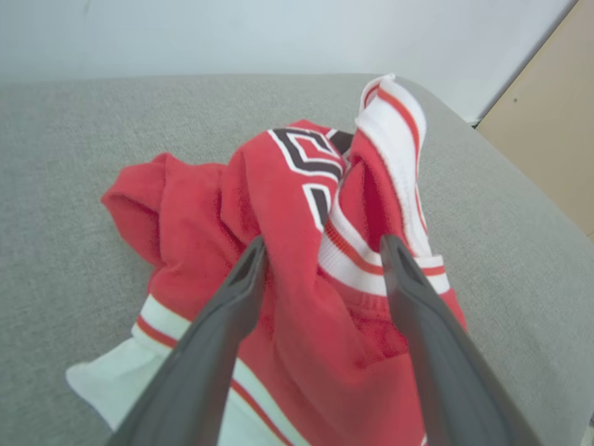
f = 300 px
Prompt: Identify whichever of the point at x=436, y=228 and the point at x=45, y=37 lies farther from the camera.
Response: the point at x=45, y=37

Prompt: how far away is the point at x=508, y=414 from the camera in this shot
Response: roughly 1.9 inches

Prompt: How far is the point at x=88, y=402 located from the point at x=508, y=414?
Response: roughly 5.8 inches

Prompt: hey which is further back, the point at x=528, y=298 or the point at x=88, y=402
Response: the point at x=528, y=298

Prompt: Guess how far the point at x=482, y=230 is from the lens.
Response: roughly 11.7 inches

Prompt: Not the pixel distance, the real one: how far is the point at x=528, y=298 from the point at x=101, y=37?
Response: roughly 22.4 inches

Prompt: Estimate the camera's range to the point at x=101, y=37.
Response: roughly 15.0 inches

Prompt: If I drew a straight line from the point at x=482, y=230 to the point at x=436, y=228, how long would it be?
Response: roughly 2.9 inches

